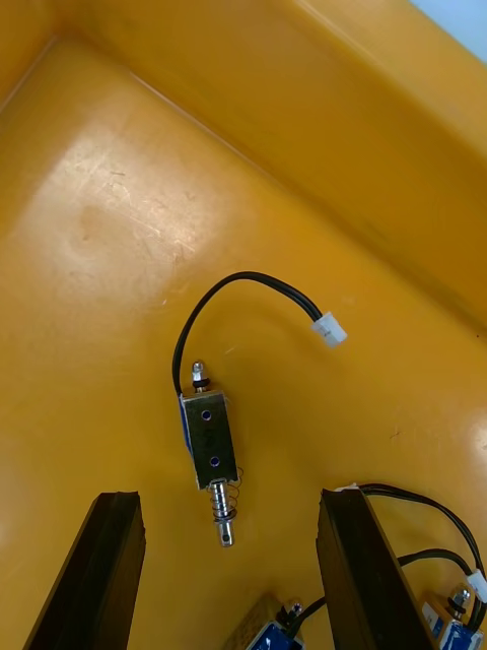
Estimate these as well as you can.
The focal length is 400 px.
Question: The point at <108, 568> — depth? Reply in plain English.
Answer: Maybe 3.2in.

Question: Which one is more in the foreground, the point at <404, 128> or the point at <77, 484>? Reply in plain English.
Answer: The point at <404, 128> is closest.

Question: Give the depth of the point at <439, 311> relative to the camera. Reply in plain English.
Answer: Approximately 5.8in.

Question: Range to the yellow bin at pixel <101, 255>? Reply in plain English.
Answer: 5.4in from the camera.

